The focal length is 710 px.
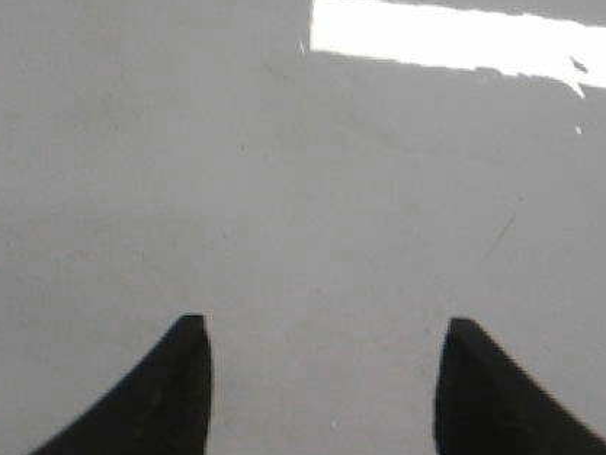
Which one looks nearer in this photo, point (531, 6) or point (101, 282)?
point (101, 282)

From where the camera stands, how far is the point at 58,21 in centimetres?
23.7

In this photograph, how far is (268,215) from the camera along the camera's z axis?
23.5cm

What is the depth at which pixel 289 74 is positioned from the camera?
240mm

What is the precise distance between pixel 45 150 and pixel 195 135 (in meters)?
0.047

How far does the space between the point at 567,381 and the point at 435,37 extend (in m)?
0.123

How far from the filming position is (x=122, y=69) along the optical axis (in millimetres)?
236

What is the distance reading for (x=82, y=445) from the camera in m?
0.078

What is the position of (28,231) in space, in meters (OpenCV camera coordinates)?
(-0.085, 0.001, 0.229)

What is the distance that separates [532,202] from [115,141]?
140mm

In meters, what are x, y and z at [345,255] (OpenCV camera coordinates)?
(0.014, 0.009, 0.235)

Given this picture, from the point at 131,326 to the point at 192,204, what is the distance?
0.137ft

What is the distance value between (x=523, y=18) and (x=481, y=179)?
0.062 metres

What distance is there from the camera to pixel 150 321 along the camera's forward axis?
0.751 feet

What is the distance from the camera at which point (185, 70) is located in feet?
0.781

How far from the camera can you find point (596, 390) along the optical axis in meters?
0.234

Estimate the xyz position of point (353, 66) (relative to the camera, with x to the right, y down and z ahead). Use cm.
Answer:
(1.7, -5.5, 24.2)

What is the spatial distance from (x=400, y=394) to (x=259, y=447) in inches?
1.82

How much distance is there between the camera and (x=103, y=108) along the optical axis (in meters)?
0.235
